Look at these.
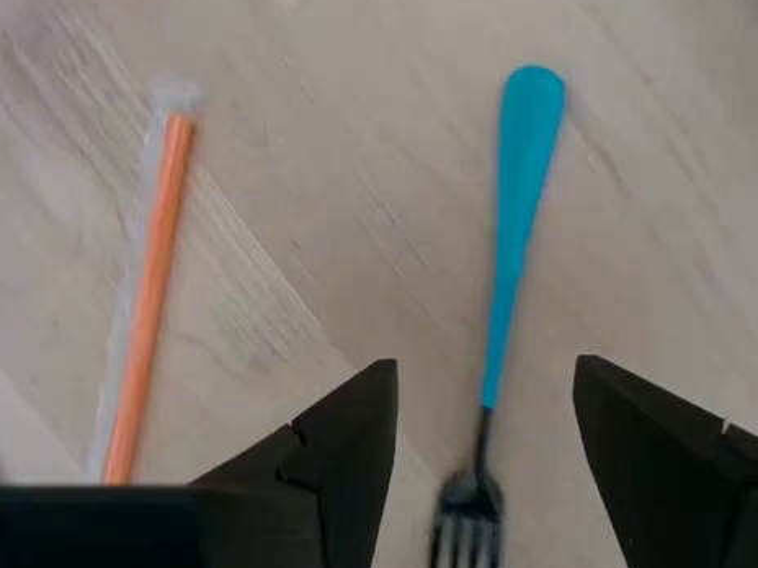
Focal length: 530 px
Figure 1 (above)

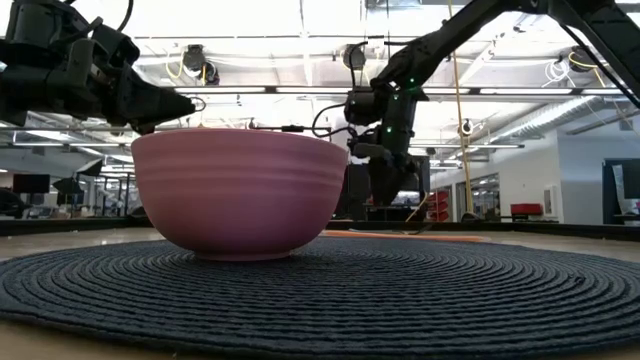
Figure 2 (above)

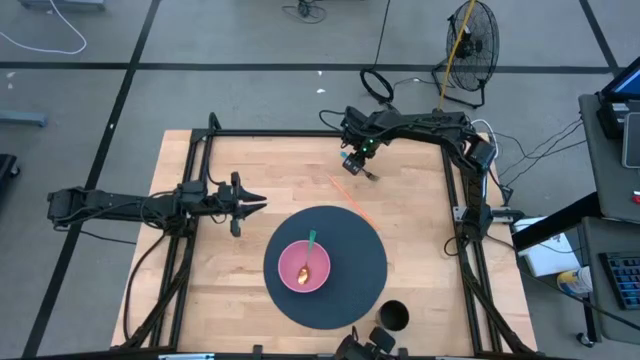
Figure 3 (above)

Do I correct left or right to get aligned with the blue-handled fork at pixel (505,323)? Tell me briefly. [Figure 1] Right, no doubt.
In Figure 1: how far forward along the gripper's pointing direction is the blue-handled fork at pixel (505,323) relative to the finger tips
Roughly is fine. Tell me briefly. Close to 4 centimetres.
